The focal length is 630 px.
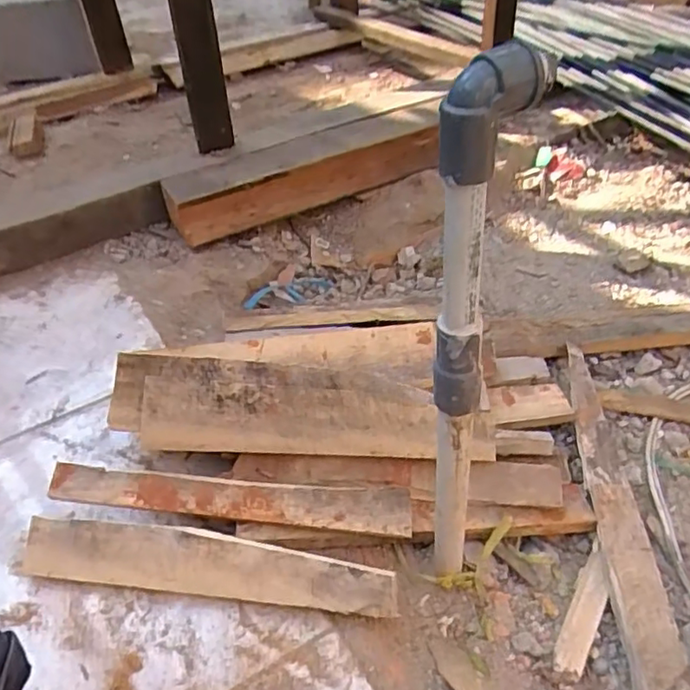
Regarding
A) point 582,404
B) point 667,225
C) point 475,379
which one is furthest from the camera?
point 667,225

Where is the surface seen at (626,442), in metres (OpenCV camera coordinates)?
(0.342, 0.119, 0.762)

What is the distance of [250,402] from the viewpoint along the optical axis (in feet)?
2.04

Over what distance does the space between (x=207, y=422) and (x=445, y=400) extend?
10.91 inches

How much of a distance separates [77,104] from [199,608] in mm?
1632

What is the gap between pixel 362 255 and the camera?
1117 millimetres

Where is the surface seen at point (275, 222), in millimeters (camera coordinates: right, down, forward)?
(-123, -217, 1106)

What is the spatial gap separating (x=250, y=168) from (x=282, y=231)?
0.12 meters

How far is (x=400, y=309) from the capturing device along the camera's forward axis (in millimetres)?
913

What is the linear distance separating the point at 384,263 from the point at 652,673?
2.412 feet

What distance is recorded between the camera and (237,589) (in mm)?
555

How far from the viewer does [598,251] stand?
1.10 m

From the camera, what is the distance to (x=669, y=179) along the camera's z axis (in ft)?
4.20

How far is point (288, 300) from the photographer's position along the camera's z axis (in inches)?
39.58

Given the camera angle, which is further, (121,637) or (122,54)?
(122,54)

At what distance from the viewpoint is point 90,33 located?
1824 mm

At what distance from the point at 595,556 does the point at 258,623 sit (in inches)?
13.59

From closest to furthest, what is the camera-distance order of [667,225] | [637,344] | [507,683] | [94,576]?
[507,683] → [94,576] → [637,344] → [667,225]

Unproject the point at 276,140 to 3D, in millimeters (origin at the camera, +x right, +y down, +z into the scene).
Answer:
(-132, -392, 1202)

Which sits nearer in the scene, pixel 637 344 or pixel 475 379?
pixel 475 379

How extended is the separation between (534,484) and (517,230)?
0.65 m

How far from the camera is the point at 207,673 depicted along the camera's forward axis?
52.2 centimetres

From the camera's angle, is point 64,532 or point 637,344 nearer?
point 64,532
